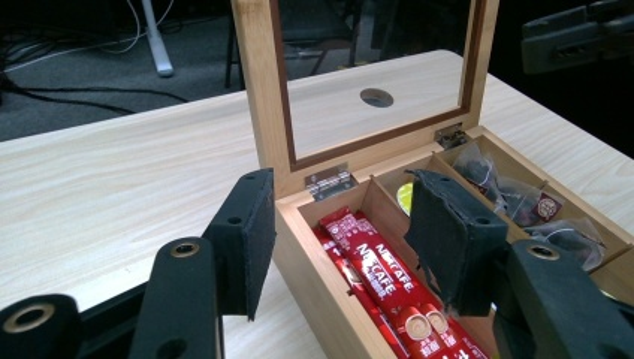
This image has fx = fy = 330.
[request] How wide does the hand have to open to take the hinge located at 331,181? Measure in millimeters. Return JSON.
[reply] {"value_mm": 19}
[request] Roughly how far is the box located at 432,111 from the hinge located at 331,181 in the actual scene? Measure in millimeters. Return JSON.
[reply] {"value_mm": 123}
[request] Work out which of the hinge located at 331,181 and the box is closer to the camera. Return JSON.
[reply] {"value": "hinge"}
